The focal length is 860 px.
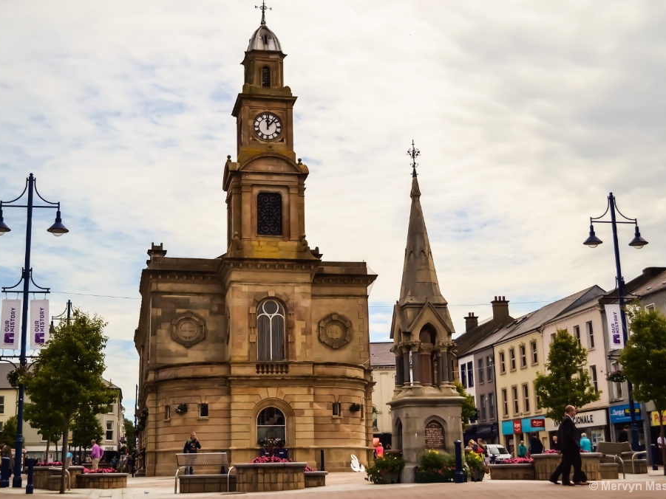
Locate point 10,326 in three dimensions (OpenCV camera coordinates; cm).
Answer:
(-1173, 281, 3118)

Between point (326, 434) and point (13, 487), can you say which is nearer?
point (13, 487)

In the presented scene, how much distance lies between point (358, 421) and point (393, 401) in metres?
19.7

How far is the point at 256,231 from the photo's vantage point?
51.4 m

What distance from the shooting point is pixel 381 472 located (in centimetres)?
2887

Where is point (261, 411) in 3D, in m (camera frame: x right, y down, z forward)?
(-3.92, 8.87, 47.01)

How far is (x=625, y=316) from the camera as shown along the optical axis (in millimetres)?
36868

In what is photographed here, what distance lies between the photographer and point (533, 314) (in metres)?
72.4

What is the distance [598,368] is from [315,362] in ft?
66.0

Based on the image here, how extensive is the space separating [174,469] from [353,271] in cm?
1679

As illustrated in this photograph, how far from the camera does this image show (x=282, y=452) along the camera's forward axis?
43.5 m

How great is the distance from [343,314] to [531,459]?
26.0 m

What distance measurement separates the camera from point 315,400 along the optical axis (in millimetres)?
47710

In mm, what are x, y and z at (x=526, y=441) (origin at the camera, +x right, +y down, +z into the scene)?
(14895, 14757, 66468)

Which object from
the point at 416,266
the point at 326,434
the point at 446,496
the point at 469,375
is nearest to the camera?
the point at 446,496

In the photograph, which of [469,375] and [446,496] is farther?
[469,375]

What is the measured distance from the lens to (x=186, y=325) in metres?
50.5

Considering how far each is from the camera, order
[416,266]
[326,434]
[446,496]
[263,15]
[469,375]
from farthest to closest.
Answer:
[469,375]
[263,15]
[326,434]
[416,266]
[446,496]

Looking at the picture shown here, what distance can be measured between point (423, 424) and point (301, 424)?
18838 millimetres

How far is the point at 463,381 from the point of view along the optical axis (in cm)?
7955

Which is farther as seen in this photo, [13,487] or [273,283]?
[273,283]

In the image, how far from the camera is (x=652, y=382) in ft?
106

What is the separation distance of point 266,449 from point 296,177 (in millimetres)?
16507
